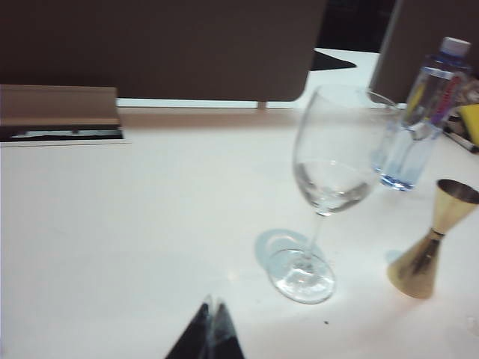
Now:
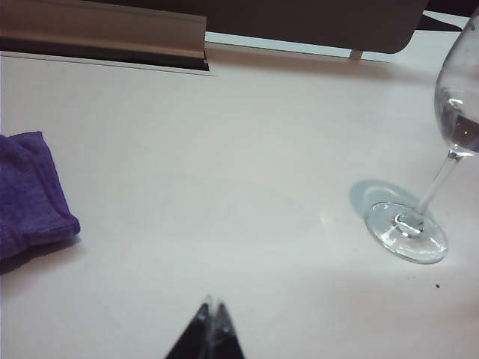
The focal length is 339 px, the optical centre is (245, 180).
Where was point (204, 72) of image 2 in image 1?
[118, 140]
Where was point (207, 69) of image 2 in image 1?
[121, 137]
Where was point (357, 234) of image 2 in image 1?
[260, 286]
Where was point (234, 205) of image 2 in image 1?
[148, 278]
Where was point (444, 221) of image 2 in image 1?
[333, 259]
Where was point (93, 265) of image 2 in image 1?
out of view
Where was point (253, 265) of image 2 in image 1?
[165, 337]
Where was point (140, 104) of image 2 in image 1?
[52, 185]
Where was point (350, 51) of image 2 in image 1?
[256, 102]
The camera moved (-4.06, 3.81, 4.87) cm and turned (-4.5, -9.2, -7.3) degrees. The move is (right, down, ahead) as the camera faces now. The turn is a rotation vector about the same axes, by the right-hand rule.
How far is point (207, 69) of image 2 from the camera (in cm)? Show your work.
Same point in image 1: (121, 137)
Lens distortion: small
With the camera's turn undone = (121, 137) rotated by (4.5, 9.2, 7.3) degrees = (186, 100)
Shift in y = 100 - 69 = 31 px
Pixels from centre = 100 - 180 = -80 px
Depth = (focal length × move down - pixels from centre × move ahead) / shift = (339 × 3.81 - (-80) × 4.87) / 31 = (1291.59 - (-389.6)) / 31 = 1681.19 / 31 = 54.2 cm
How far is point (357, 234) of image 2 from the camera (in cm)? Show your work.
Same point in image 1: (260, 286)
Lens distortion: small
With the camera's turn undone = (260, 286) rotated by (4.5, 9.2, 7.3) degrees = (302, 263)
Shift in x = 302 - 357 = -55 px
Pixels from centre = 302 - 245 = 57 px
Depth = (focal length × move right - pixels from centre × move ahead) / shift = (339 × (-4.06) - 57 × 4.87) / (-55) = (-1376.34 - 277.59) / (-55) = -1653.93 / (-55) = 30.1 cm
